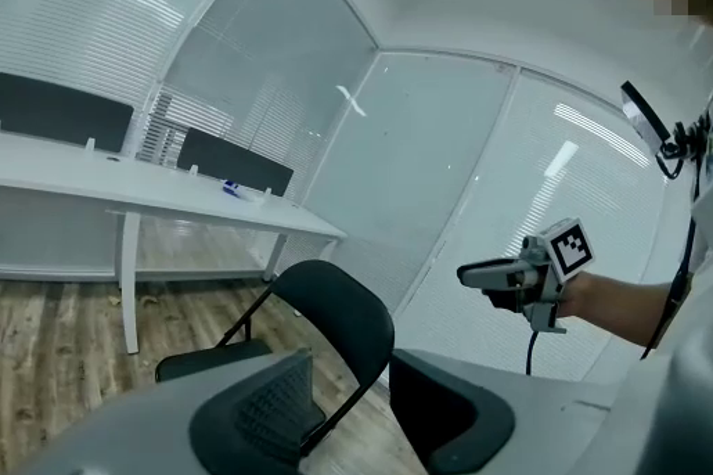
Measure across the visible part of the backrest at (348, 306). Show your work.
Physical span ≈ 17.5 cm
Opposite edges: (323, 332), (367, 289)
Span in the image = √((367 − 323)² + (332 − 289)²) = 62 px
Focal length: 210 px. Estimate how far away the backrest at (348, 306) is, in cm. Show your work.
Depth = focal length × physical span ÷ span in the image = 210 × 17.5 ÷ 62 = 59.3 cm
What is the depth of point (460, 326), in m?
1.064
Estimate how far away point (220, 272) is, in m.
1.495
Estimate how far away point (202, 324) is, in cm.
103.8
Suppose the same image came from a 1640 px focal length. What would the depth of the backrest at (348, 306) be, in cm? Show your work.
Depth = focal length × physical span ÷ span in the image = 1640 × 17.5 ÷ 62 = 462.9 cm
